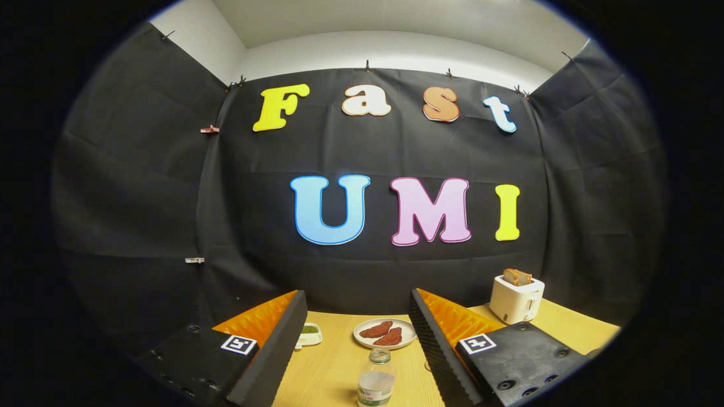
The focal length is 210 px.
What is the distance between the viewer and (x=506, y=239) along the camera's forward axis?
0.840 m

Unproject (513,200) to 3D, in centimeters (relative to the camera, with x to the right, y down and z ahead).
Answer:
(75.8, -1.8, 87.9)

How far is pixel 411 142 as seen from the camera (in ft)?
2.947

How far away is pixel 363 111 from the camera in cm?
92.7

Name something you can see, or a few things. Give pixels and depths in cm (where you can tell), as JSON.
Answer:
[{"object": "white toaster", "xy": [516, 297], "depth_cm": 47.2}, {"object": "white plate", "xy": [385, 333], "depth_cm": 55.9}, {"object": "wooden table", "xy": [330, 379]}, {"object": "small white dish", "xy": [310, 336], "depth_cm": 53.2}, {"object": "small clear bottle", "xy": [376, 379]}]

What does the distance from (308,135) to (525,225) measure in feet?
3.868

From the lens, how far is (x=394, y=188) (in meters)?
0.848

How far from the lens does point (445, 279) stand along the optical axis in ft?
2.569

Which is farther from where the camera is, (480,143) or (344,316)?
(480,143)

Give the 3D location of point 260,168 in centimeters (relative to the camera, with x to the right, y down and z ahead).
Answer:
(-45.0, -17.9, 85.7)

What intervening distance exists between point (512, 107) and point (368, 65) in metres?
0.978

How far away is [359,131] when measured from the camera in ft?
2.949

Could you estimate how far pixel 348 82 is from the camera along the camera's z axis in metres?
0.980

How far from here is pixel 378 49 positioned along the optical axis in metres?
1.108

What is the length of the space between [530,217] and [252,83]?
1.829 meters

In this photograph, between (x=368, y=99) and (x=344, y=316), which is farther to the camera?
(x=368, y=99)

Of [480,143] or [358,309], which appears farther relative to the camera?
[480,143]

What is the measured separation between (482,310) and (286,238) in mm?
860
